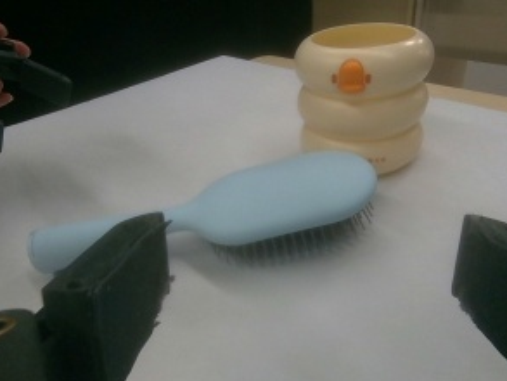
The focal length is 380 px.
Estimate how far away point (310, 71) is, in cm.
27.0
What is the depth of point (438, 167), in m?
0.308
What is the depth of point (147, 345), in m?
0.199
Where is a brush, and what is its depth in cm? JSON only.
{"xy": [282, 206], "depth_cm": 22.1}
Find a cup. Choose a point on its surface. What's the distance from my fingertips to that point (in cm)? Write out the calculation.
Where the fingertips would meet: pixel (305, 229), depth ≈ 11.2 cm
Cup: pixel (362, 61), depth ≈ 24.8 cm
Ahead = object depth - fingertip depth = 24.8 - 11.2 = 13.6 cm
Right of the fingertips ≈ 4.8 cm
Down from the fingertips ≈ -10.3 cm
Distance = √(ahead² + right² + down²) = √(13.6² + 4.8² + (-10.3)²) = 17.7 cm
